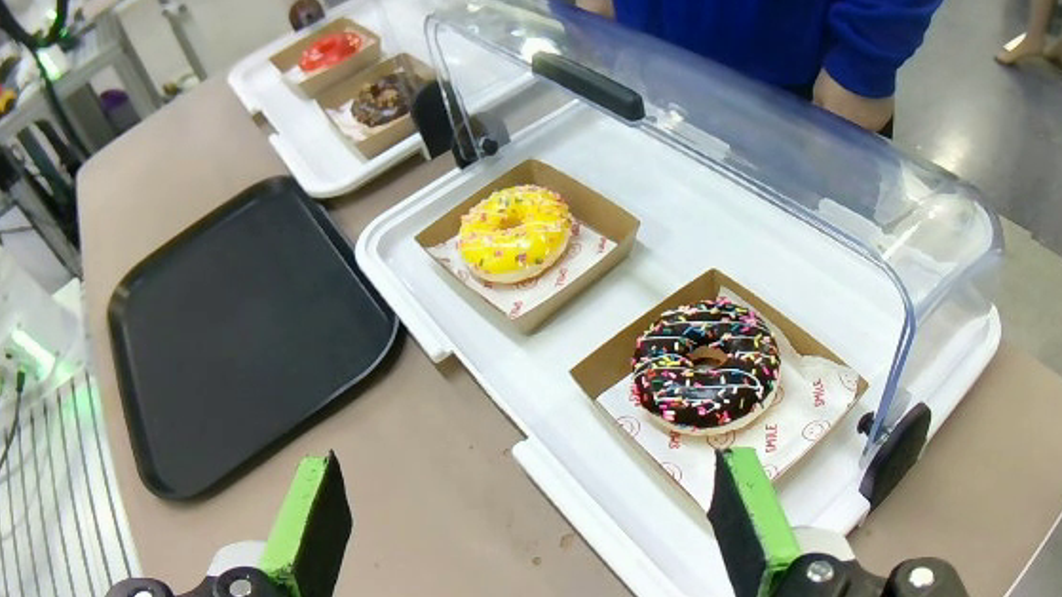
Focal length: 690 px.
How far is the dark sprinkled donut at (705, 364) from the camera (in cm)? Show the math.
Real size ≈ 9.3 cm
Opposite edges: (633, 365), (779, 365)
Size in the image = 779 − 633 = 146 px
Distance from the camera = focal length × real size ÷ size in the image = 690 × 9.3 ÷ 146 = 44.0 cm
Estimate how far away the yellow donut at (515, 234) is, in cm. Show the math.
Real size ≈ 9.1 cm
Opposite edges: (467, 265), (562, 202)
Size in the image = √((562 − 467)² + (265 − 202)²) = 114 px
Distance from the camera = focal length × real size ÷ size in the image = 690 × 9.1 ÷ 114 = 55.1 cm
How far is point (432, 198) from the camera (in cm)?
61.7
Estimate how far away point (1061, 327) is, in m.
1.200
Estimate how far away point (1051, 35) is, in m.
1.805
